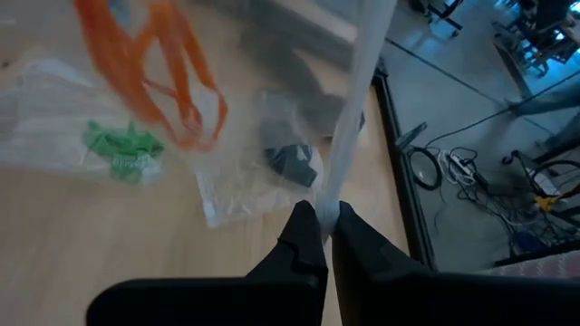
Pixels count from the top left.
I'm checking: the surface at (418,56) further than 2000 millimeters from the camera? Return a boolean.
True
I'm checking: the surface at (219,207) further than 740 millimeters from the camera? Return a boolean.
False
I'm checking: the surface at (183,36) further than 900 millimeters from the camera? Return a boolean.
False
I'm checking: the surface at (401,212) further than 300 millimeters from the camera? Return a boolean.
True
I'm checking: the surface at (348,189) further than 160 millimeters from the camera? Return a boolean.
True
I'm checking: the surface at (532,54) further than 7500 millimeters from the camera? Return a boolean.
False
